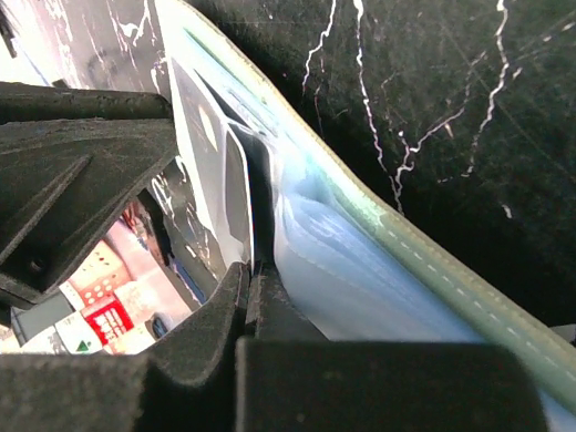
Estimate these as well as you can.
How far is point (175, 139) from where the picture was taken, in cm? 17.8 centimetres.
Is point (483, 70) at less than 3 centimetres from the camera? No.
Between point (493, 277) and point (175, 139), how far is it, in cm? 12.5 centimetres.
